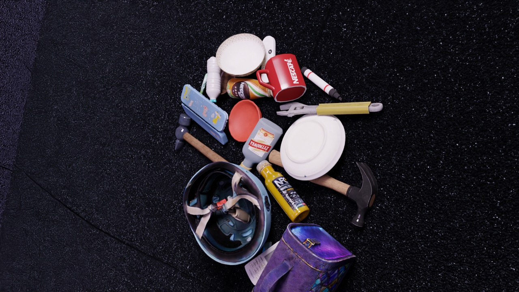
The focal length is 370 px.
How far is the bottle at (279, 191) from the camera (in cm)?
96.9
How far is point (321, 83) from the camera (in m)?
0.93
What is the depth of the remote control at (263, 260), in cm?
97.6
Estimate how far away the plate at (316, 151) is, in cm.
90.7
